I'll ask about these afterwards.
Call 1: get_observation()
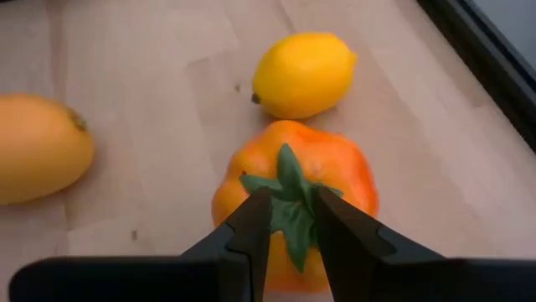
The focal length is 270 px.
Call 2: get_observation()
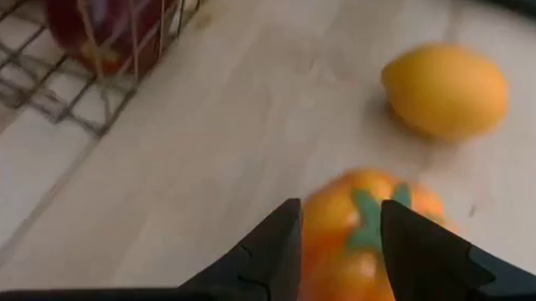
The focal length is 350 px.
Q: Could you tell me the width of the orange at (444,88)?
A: Around 7.5 centimeters
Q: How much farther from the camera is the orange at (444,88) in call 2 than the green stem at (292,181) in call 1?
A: 9.9 centimeters
